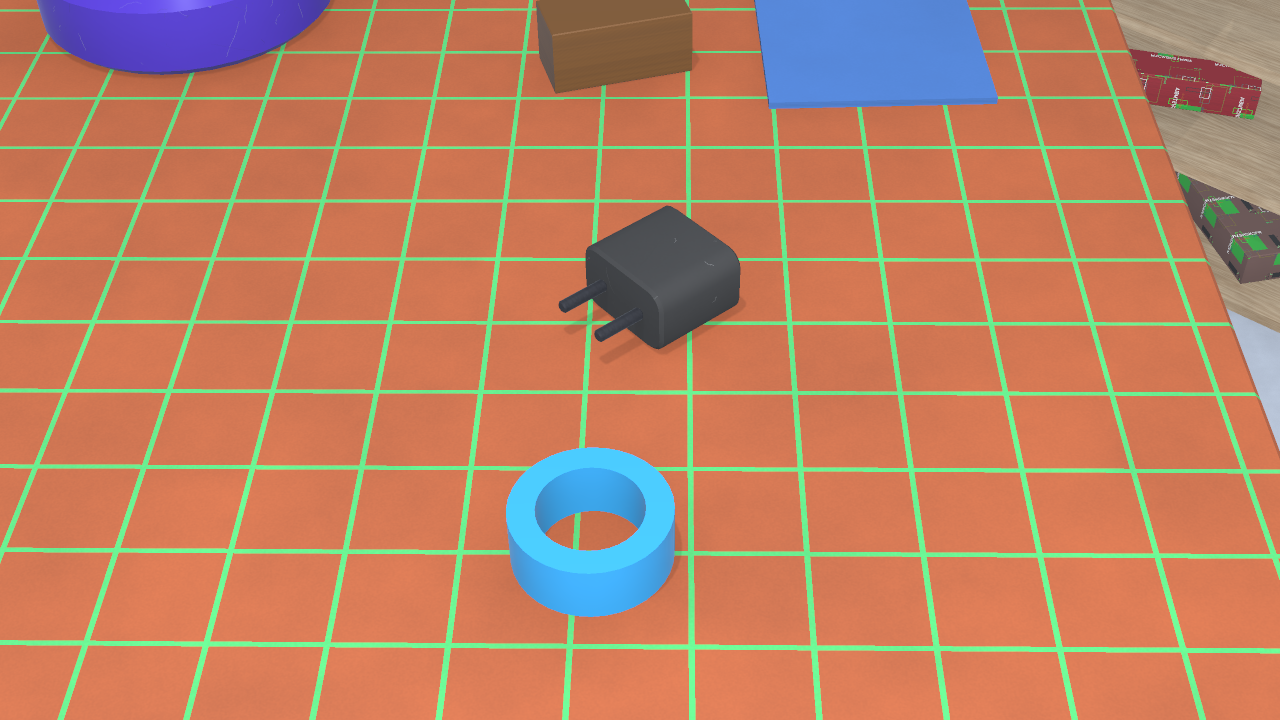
I'm trying to tell which is farther from the camera, the block at pixel (612, 40) or the plug at pixel (659, 278).
A: the block
B: the plug
A

Does the spot at (1163, 675) or the spot at (920, 22) sit farther from the camera?
A: the spot at (1163, 675)
B: the spot at (920, 22)
B

whats closer to the camera the spot at (634, 543) or the spot at (699, 320)
A: the spot at (699, 320)
B: the spot at (634, 543)
B

Is the spot at (263, 542) nearer the camera than the spot at (877, 78) is?
A: No
B: Yes
B

The spot at (664, 142) — depth?
A: 117 cm
B: 34 cm
C: 63 cm
D: 218 cm
C

